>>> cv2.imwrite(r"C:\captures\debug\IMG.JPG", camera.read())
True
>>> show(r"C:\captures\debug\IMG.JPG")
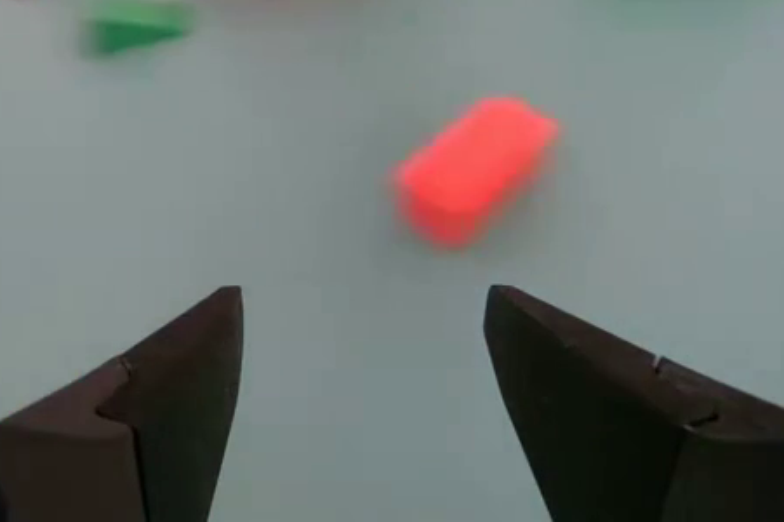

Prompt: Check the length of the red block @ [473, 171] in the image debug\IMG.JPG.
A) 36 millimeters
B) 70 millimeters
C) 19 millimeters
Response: B

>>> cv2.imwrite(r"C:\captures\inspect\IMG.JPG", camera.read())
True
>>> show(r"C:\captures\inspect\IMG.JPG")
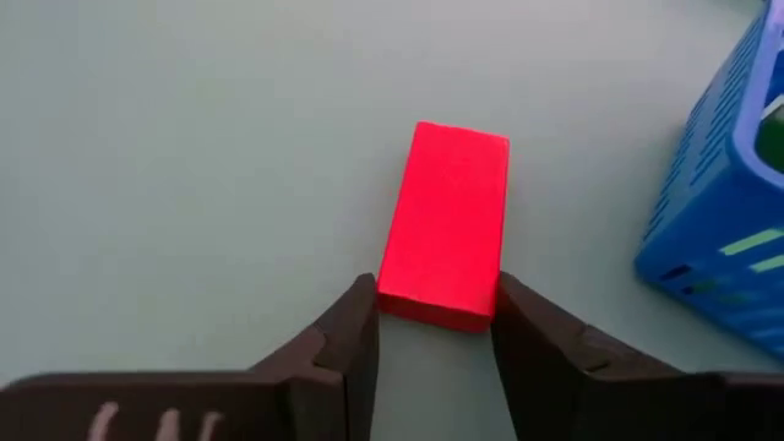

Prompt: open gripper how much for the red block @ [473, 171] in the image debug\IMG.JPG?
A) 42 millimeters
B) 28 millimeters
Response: A

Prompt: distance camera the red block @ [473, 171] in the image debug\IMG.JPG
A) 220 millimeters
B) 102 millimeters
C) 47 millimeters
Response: A

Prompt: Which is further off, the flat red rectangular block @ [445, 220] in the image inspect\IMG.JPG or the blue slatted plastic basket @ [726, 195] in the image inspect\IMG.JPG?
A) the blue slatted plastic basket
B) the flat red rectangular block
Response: B

